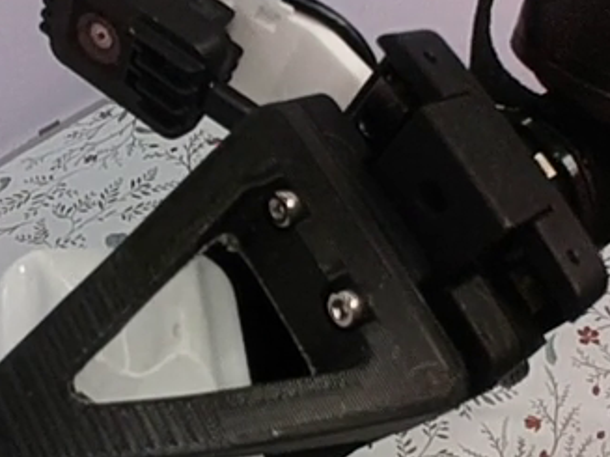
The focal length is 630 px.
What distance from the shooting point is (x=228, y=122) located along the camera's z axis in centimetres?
15.8

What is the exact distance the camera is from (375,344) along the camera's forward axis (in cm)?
10.6

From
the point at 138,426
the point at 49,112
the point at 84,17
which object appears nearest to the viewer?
the point at 138,426

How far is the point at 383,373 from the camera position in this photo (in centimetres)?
10.5

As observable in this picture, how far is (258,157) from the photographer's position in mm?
115

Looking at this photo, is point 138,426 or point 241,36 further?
point 241,36

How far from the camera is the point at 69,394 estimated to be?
0.092 m

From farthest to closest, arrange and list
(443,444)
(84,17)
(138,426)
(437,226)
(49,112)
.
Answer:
(49,112) → (443,444) → (84,17) → (437,226) → (138,426)

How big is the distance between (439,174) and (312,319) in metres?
0.034

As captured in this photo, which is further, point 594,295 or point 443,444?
point 443,444

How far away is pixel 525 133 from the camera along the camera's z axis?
6.46 inches

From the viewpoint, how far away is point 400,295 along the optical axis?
0.110 m

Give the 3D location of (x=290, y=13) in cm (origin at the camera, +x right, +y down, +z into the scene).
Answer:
(-0.3, -5.3, 15.1)

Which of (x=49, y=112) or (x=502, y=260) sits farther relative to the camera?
(x=49, y=112)

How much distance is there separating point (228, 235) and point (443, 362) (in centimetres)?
4.7

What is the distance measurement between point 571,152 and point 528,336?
2.92 inches

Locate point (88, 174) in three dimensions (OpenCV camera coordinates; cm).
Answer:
(-20.9, -5.4, 59.1)

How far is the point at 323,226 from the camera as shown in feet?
0.368

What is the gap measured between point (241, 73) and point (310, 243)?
0.066 m

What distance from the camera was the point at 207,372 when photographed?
4.39 inches

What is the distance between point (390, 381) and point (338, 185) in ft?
0.118

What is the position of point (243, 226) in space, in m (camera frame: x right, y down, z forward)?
(-0.012, 0.000, 0.120)
